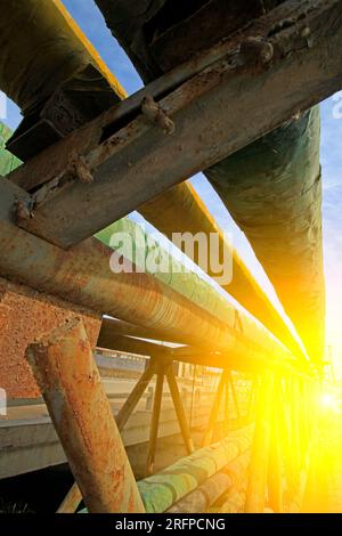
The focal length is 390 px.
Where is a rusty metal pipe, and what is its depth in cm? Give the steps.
Location: (83, 420)
Endpoints: (54, 331), (117, 511)
Apparent size = √((117 − 54)² + (511 − 331)²) = 191 px
True size ≈ 65.0 cm
Distance = focal length × true size ÷ apparent size = 390 × 65.0 ÷ 191 = 132.7 cm
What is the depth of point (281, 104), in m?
1.269
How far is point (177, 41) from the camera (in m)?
1.303
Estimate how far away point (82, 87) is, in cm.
148.9
